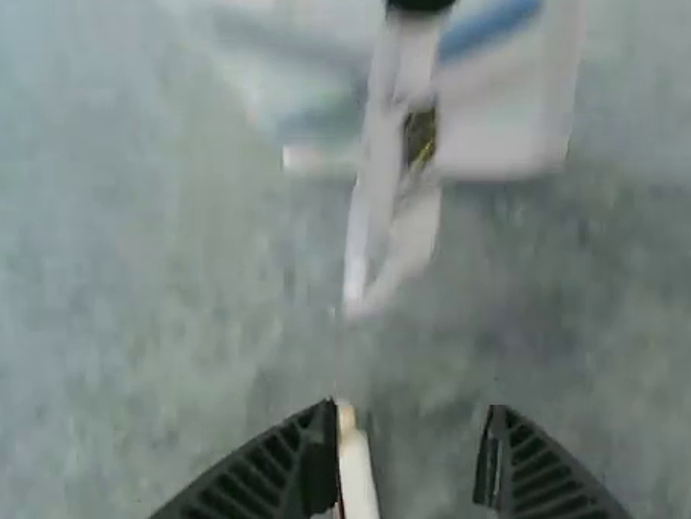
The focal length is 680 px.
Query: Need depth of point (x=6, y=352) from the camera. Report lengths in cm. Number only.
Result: 30.0
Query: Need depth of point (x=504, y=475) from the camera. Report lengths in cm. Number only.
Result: 10.3
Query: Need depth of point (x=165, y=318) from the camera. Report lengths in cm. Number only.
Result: 29.7
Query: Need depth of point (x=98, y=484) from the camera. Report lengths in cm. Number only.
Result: 25.2
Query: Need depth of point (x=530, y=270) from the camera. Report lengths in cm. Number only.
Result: 28.0
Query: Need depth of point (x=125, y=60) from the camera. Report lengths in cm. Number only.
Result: 41.4
